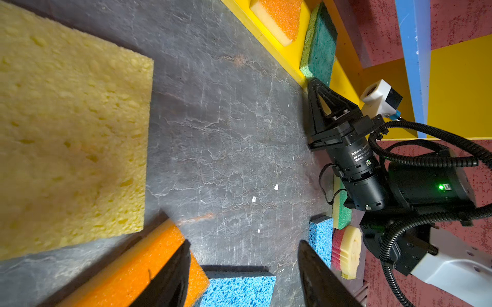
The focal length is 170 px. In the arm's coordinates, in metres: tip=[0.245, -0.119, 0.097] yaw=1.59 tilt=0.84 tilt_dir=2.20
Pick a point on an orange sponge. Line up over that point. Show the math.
Orange sponge: pixel (115, 287)
Spot straight below the gripper: (176, 209)
Gap right in the image ≈ -0.049 m
Gap up in the image ≈ -0.033 m
Image right, in the arm's axes = (cos(yaw), sin(yaw)) = (cos(1.59), sin(1.59)) = (-0.019, 1.000)
Image up, in the arm's axes = (-sin(yaw), cos(yaw)) = (-1.000, -0.019)
Move = gap right × image right + gap up × image up = -0.049 × (-0.019, 1.000) + (-0.033) × (-1.000, -0.019) = (0.034, -0.048) m
Target = tip + move = (0.245, -0.119) + (0.034, -0.048) = (0.279, -0.167) m
Length of the move = √(0.034² + (-0.048)²) = 0.059 m
Already lined up (within 0.02 m)? 0.059 ≥ 0.02, so no
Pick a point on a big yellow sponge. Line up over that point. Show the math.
Big yellow sponge: pixel (75, 87)
Spot straight below the gripper: (176, 209)
Gap right in the image ≈ -0.065 m
Gap up in the image ≈ 0.086 m
Image right, in the arm's axes = (cos(yaw), sin(yaw)) = (cos(1.59), sin(1.59)) = (-0.019, 1.000)
Image up, in the arm's axes = (-sin(yaw), cos(yaw)) = (-1.000, -0.019)
Move = gap right × image right + gap up × image up = -0.065 × (-0.019, 1.000) + 0.086 × (-1.000, -0.019) = (-0.085, -0.067) m
Target = tip + move = (0.245, -0.119) + (-0.085, -0.067) = (0.160, -0.186) m
Length of the move = √((-0.085)² + (-0.067)²) = 0.108 m
Already lined up (within 0.02 m)? 0.108 ≥ 0.02, so no
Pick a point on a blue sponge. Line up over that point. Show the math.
Blue sponge: pixel (234, 288)
Spot straight below the gripper: (176, 209)
Gap right in the image ≈ 0.058 m
Gap up in the image ≈ -0.093 m
Image right, in the arm's axes = (cos(yaw), sin(yaw)) = (cos(1.59), sin(1.59)) = (-0.019, 1.000)
Image up, in the arm's axes = (-sin(yaw), cos(yaw)) = (-1.000, -0.019)
Move = gap right × image right + gap up × image up = 0.058 × (-0.019, 1.000) + (-0.093) × (-1.000, -0.019) = (0.092, 0.060) m
Target = tip + move = (0.245, -0.119) + (0.092, 0.060) = (0.337, -0.059) m
Length of the move = √(0.092² + 0.060²) = 0.110 m
Already lined up (within 0.02 m)? 0.110 ≥ 0.02, so no
